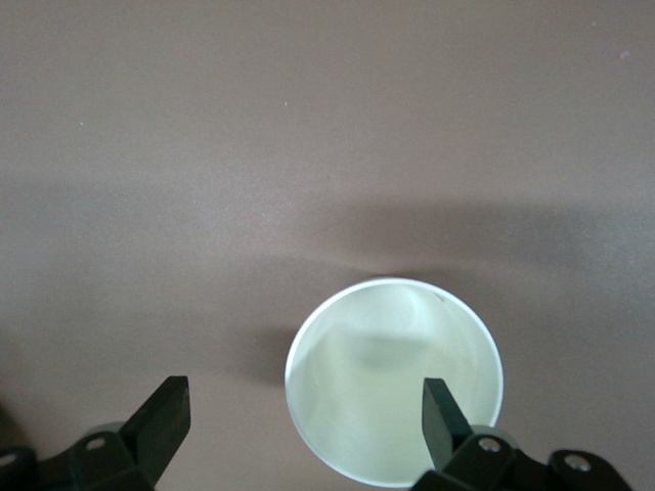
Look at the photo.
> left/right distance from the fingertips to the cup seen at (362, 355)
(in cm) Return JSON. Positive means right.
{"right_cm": 2.8}
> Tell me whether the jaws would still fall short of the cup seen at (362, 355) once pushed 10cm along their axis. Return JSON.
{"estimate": false}
